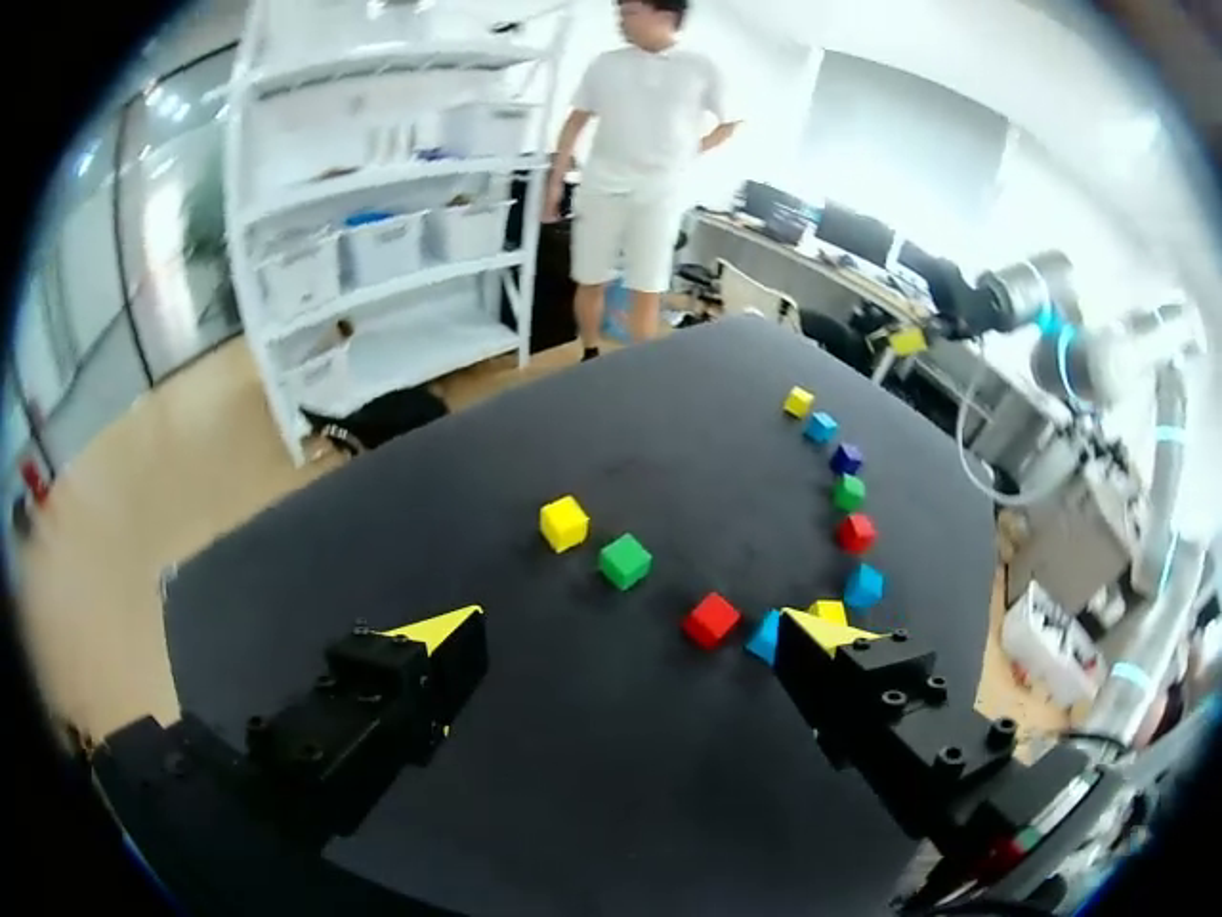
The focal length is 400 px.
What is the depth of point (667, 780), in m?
0.220
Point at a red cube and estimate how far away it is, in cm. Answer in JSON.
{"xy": [715, 616], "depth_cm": 29.5}
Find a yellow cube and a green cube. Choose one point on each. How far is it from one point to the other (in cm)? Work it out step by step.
Yellow cube: at (562, 520), depth ~ 33.5 cm
Green cube: at (625, 562), depth ~ 31.9 cm
Offset across the image ~ 6.2 cm
Depth offset = 33.5 - 31.9 = 1.6 cm
Total distance = sqrt(offset across the image**2 + depth offset**2) = sqrt(6.2**2 + 1.6**2) = 6.4 cm
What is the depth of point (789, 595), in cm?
35.1
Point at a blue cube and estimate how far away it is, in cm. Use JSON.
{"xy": [863, 593], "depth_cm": 33.4}
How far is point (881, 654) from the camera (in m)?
0.064
